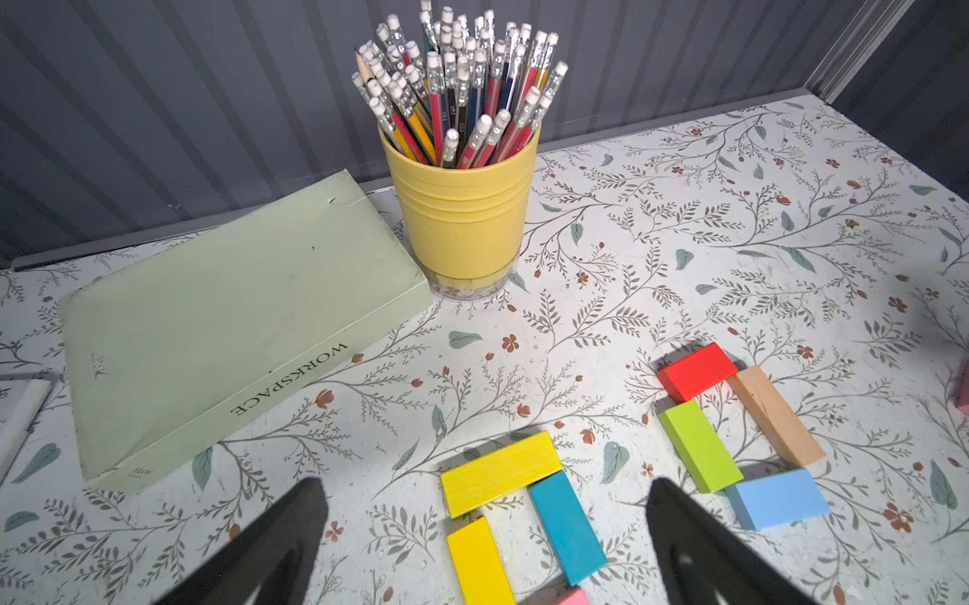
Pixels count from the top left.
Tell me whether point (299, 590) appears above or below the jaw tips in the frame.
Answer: In the frame, point (299, 590) is below the jaw tips.
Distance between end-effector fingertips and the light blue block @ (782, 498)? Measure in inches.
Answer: It measures 11.0 inches.
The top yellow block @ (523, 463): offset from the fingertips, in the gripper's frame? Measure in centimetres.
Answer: The hand-frame displacement from the fingertips to the top yellow block @ (523, 463) is 3.0 centimetres to the right, 13.3 centimetres down and 11.7 centimetres forward.
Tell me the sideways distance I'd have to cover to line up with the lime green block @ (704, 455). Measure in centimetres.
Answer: It comes to 17.1 centimetres to the right.
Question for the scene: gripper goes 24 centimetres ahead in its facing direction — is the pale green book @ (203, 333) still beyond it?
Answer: nope
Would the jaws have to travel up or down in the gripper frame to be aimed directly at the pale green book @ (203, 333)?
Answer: In the gripper's frame, the vertical direction toward the pale green book @ (203, 333) is down.
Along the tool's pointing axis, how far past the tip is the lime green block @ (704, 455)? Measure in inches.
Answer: Approximately 4.8 inches.
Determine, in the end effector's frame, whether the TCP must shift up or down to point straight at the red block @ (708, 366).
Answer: To aim directly at the red block @ (708, 366), the end effector must shift, in its own frame, down.
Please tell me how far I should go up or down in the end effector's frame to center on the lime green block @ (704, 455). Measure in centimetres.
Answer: The gripper's vertical error to the lime green block @ (704, 455), expressed in its own frame, is 13.0 centimetres down.
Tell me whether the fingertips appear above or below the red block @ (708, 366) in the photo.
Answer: The fingertips appear below the red block @ (708, 366) in the photo.
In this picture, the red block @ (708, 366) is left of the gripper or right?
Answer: Right, judging by the image.
